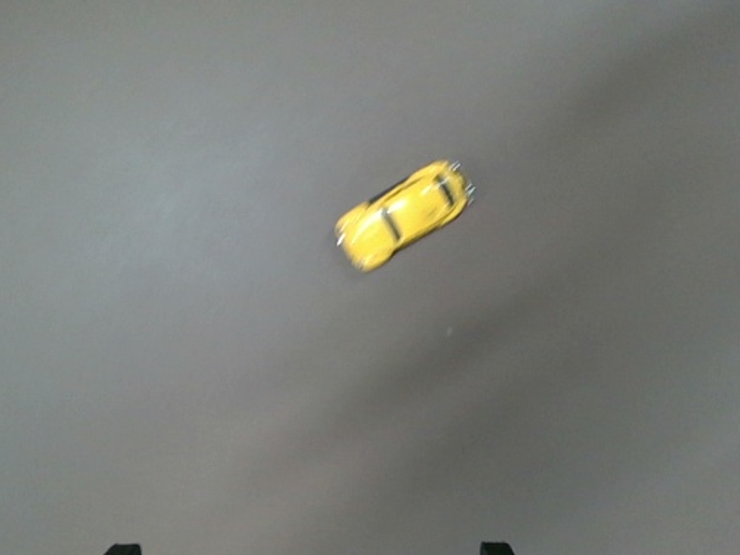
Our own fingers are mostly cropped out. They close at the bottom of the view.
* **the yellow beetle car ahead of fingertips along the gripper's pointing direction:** 31.1cm
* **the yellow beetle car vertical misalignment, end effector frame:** Up: 15.1cm
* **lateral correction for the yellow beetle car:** Right: 7.9cm
